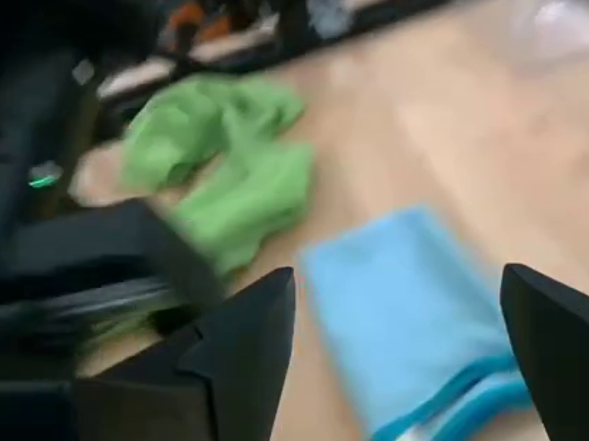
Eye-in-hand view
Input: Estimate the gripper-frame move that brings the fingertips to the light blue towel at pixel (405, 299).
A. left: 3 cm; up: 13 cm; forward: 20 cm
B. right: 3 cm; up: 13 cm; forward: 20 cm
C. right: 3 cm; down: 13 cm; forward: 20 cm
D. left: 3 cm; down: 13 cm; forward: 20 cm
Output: C
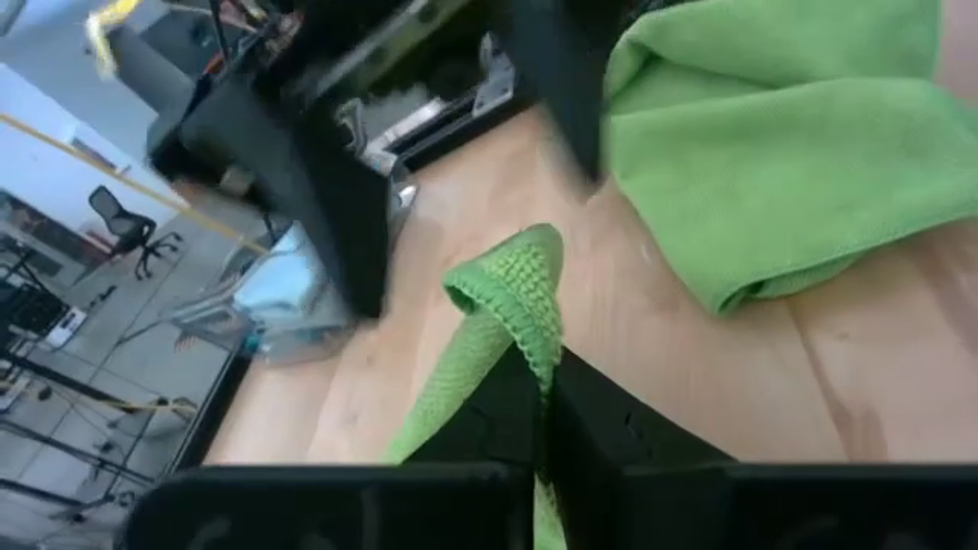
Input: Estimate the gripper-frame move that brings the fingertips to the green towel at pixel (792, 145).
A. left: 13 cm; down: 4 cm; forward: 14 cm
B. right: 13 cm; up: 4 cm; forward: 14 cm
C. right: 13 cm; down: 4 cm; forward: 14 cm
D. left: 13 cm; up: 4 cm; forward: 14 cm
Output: B
